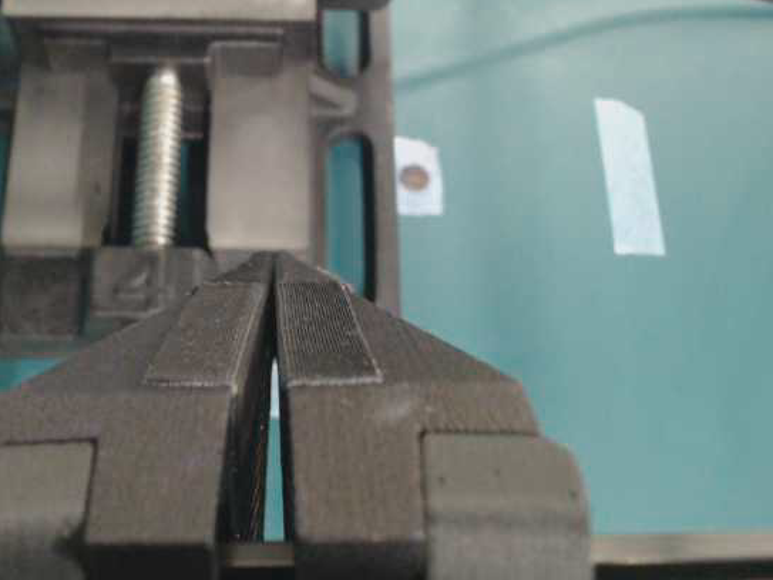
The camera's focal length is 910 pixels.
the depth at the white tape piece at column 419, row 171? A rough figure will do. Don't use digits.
thirty-three centimetres
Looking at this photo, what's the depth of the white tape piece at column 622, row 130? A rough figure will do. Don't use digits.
thirty-four centimetres
